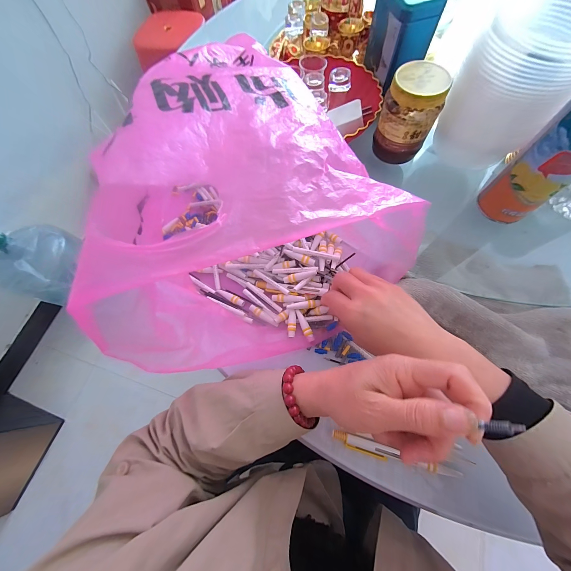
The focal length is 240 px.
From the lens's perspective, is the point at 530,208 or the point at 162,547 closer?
the point at 162,547

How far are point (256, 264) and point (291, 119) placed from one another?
0.610ft

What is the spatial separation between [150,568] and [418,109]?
51.2 cm

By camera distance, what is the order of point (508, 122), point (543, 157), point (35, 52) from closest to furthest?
point (543, 157) → point (508, 122) → point (35, 52)

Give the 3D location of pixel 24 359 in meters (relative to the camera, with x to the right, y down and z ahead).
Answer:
(-1.148, 0.325, 1.074)

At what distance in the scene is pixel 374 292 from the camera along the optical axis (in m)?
0.240

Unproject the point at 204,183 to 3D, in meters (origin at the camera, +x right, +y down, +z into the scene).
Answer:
(-0.056, -0.072, 0.171)

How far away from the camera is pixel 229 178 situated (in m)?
0.173

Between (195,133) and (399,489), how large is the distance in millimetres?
390

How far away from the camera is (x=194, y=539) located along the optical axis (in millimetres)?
196

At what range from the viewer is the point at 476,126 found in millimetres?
321

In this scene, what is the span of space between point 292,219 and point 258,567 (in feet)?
0.938

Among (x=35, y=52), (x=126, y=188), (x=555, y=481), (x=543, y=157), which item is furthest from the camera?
(x=35, y=52)

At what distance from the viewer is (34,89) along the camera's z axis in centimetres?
88.5

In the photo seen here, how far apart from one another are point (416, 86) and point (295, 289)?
29.2 centimetres

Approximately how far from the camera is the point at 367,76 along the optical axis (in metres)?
0.405

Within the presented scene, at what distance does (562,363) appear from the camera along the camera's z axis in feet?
0.915

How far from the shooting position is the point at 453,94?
31.2 cm

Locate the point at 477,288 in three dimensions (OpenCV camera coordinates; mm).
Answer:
(250, 4, 318)

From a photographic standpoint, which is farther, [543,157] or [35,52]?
[35,52]

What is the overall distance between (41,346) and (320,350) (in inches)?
55.15

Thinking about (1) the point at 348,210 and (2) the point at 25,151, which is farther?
(2) the point at 25,151

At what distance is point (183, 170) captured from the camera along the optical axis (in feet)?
0.565
